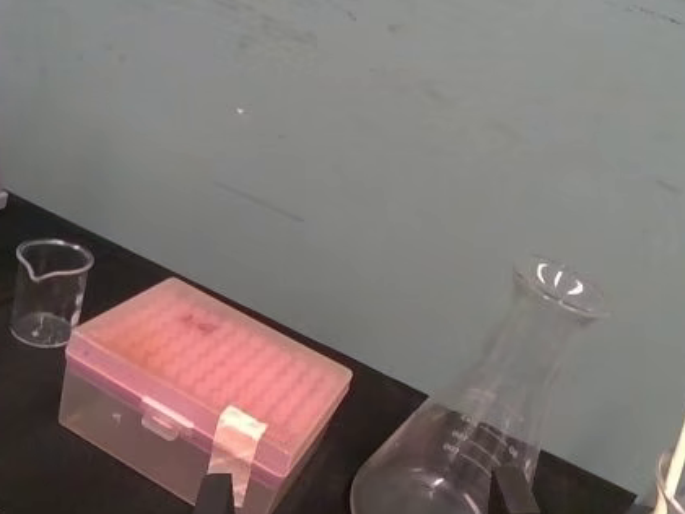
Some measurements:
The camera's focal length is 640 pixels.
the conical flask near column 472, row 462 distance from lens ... 28.1 centimetres
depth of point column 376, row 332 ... 72.8 centimetres
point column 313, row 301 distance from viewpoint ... 74.0 centimetres
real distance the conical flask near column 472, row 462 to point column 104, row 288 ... 26.2 centimetres
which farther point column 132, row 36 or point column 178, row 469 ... point column 132, row 36
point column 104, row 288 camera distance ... 41.6 centimetres
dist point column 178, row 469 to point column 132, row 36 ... 56.6 centimetres
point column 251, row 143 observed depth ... 70.2 centimetres
